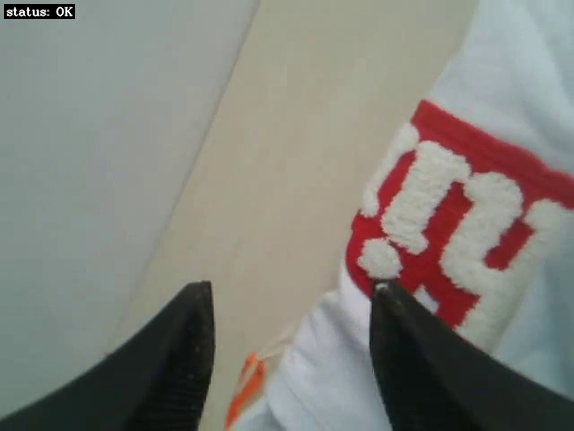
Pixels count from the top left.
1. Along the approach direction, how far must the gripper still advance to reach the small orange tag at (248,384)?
15.6 cm
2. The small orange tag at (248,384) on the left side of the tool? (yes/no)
yes
